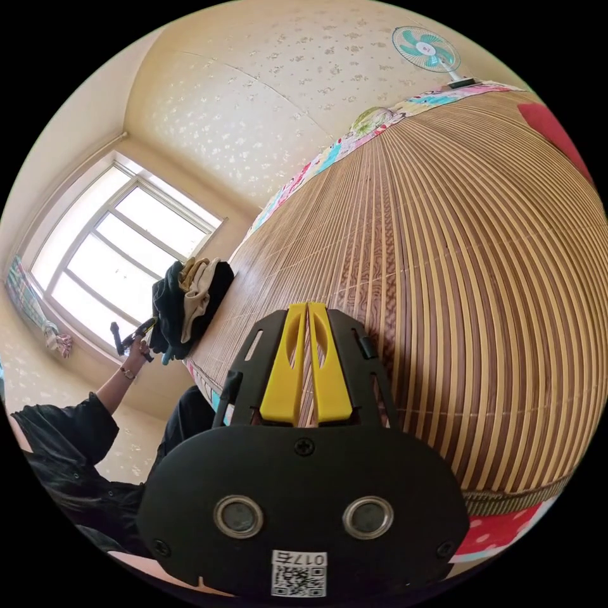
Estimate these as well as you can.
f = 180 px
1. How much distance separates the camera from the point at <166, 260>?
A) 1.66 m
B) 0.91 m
A)
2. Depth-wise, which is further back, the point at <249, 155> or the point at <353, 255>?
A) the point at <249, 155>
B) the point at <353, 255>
A)
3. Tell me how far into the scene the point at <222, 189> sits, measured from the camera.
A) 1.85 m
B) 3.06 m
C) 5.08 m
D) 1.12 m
A)
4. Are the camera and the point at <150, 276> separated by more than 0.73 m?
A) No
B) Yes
B)
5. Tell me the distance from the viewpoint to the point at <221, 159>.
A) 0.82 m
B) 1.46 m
B)
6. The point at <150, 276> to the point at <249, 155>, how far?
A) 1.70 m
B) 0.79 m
A)
